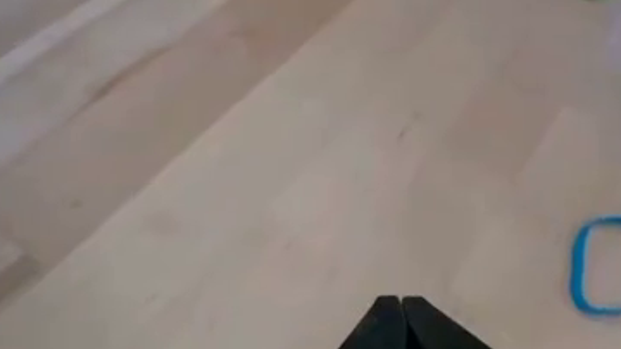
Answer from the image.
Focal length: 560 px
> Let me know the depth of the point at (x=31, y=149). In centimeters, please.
About 25 cm
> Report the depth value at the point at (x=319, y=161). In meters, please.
About 0.28 m
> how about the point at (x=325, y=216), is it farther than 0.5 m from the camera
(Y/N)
N
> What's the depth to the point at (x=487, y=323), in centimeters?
About 26 cm
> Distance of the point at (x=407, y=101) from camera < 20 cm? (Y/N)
N
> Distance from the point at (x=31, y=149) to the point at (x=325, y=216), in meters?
About 0.13 m
